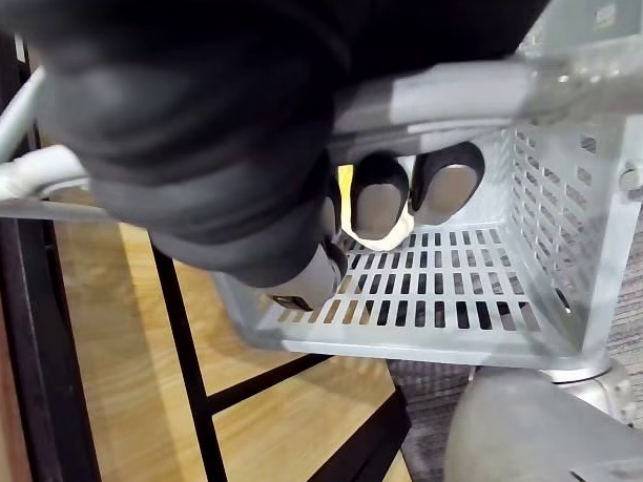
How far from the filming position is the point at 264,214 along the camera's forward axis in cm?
6.4

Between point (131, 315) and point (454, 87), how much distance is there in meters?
0.355

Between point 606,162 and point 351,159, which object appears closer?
point 351,159

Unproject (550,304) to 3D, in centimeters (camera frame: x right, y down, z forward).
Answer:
(18.2, 5.1, 25.4)

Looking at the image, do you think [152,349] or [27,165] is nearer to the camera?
[27,165]

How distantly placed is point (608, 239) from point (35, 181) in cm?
27.4

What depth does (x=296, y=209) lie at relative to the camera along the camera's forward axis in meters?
0.071

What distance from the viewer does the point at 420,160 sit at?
0.312ft

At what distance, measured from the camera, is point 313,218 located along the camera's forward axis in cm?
7.8

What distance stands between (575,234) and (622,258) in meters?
0.040

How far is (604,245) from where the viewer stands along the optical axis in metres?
0.191

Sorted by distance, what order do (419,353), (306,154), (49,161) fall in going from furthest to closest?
(419,353) → (49,161) → (306,154)

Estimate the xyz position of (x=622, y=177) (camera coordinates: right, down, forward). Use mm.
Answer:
(162, -34, 174)

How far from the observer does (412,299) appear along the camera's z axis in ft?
1.063

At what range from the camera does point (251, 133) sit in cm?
5.2

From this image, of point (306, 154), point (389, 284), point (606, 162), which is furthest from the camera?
point (389, 284)

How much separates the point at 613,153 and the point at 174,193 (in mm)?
224

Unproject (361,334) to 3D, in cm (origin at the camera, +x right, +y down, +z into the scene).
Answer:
(3.8, 8.9, 29.7)

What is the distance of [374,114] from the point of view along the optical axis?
0.069 metres

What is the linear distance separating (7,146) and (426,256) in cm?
37.0

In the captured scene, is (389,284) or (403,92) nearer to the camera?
(403,92)

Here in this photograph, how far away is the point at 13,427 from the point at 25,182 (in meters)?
0.227

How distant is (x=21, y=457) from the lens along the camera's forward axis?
0.677 ft
